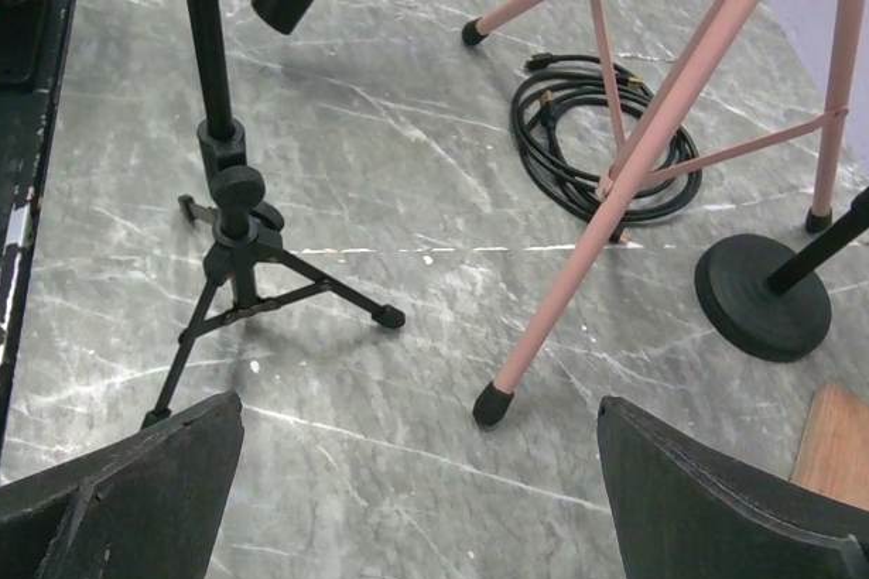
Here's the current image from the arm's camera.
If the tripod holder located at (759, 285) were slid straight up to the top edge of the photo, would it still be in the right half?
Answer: yes
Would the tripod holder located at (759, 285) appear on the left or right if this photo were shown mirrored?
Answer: left
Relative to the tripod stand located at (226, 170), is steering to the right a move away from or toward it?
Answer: away from
